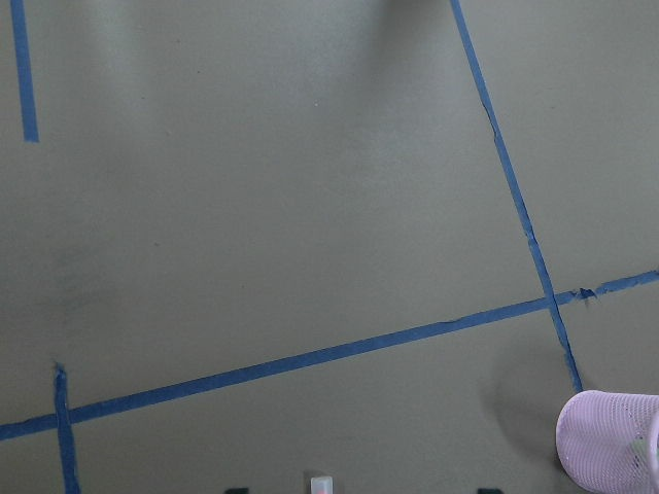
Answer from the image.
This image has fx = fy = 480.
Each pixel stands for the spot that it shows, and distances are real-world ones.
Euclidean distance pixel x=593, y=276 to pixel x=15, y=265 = 0.484 m
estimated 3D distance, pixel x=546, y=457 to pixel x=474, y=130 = 0.295 m
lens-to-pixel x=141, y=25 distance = 0.407 m
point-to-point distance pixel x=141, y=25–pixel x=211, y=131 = 0.112 m
